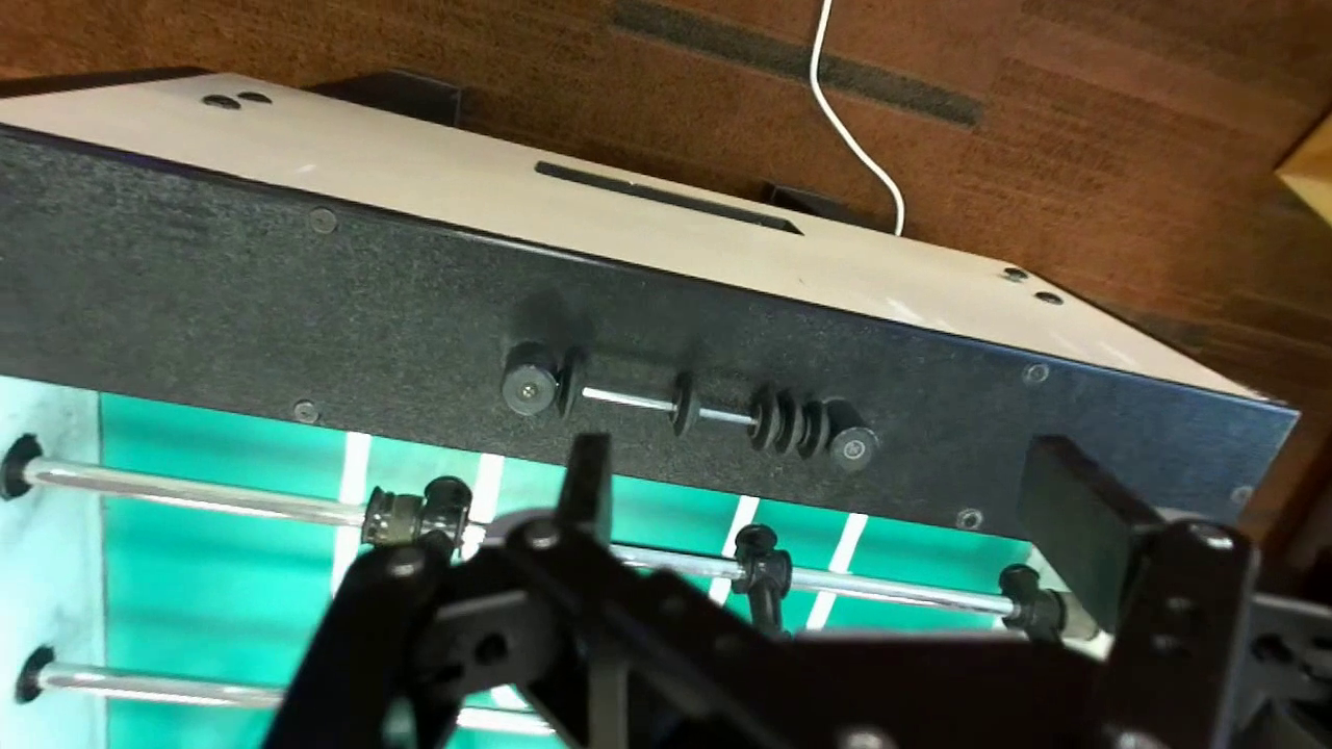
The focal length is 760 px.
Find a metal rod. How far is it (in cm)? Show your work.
Location: (178, 492)
Edges: (23, 468), (363, 520)
Size in pixels = sqrt((363 - 23)^2 + (520 - 468)^2) = 344 px
Actual size ≈ 19.4 cm
Distance from the camera = focal length * actual size / size in pixels = 760 * 19.4 / 344 = 42.9 cm
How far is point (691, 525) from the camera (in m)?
0.542
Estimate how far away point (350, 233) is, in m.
0.348
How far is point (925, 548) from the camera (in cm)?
58.7
